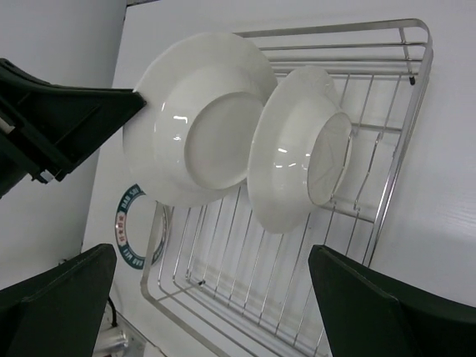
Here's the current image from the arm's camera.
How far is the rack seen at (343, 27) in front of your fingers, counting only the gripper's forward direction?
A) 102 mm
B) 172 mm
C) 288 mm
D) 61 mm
C)
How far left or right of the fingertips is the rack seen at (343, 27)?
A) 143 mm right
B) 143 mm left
A)
